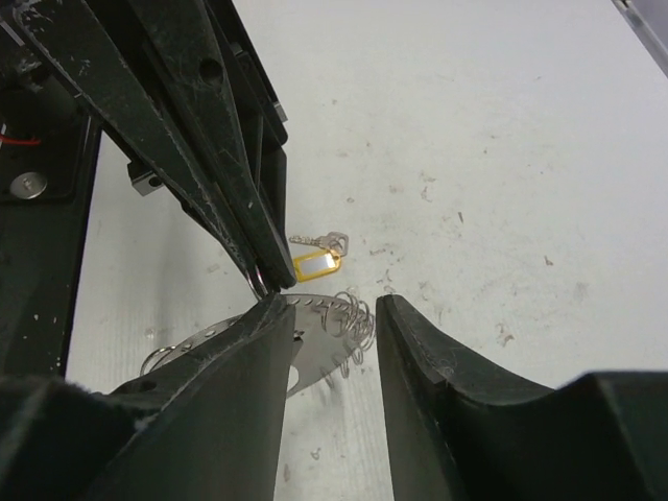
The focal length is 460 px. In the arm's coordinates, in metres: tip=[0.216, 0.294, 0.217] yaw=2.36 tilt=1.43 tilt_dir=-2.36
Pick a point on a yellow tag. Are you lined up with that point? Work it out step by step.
Yellow tag: pixel (318, 263)
Where the gripper would land if lowered vertically: (307, 429)
Error right in the image ≈ 0.003 m
Error up in the image ≈ 0.139 m
Image right, in the arm's axes = (cos(yaw), sin(yaw)) = (cos(2.36), sin(2.36)) = (-0.710, 0.704)
Image up, in the arm's axes = (-sin(yaw), cos(yaw)) = (-0.704, -0.710)
Move = error right × image right + error up × image up = 0.003 × (-0.710, 0.704) + 0.139 × (-0.704, -0.710) = (-0.100, -0.097) m
Goal = tip + move = (0.216, 0.294) + (-0.100, -0.097) = (0.116, 0.197) m
Distance to move = √((-0.100)² + (-0.097)²) = 0.139 m
Lined up (within 0.02 m)? 0.139 ≥ 0.02, so no
